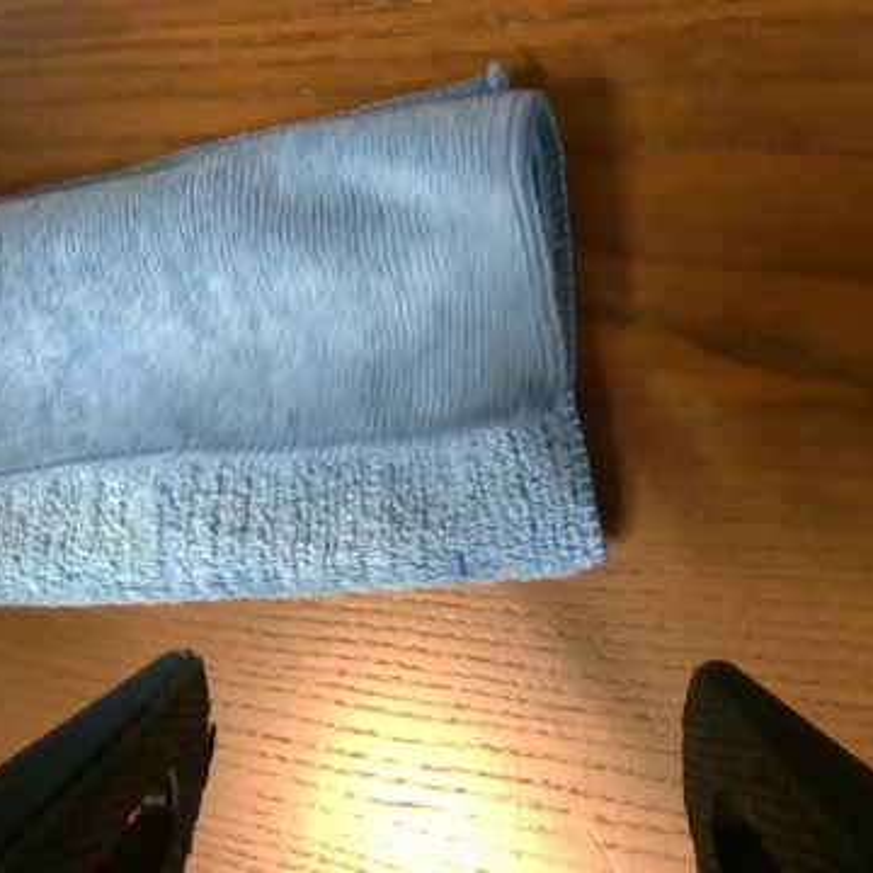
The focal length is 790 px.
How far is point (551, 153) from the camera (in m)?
0.158
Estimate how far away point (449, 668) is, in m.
0.180
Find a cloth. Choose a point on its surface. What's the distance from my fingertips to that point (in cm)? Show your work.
Where the fingertips would meet: at (442, 722), depth ≈ 9.5 cm
Cloth: at (178, 379), depth ≈ 18.4 cm
Forward = object depth − fingertip depth = 18.4 − 9.5 = 8.9 cm
Right of the fingertips ≈ -6.2 cm
Down from the fingertips ≈ -4.7 cm
Straight-line distance = √(forward² + right² + down²) = √(8.9² + (-6.2)² + (-4.7)²) = 11.8 cm
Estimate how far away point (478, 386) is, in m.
0.161
